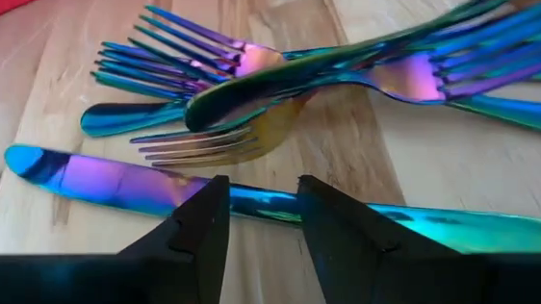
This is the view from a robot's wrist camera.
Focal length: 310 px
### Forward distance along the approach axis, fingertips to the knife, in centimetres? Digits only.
1.7

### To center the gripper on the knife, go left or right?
left

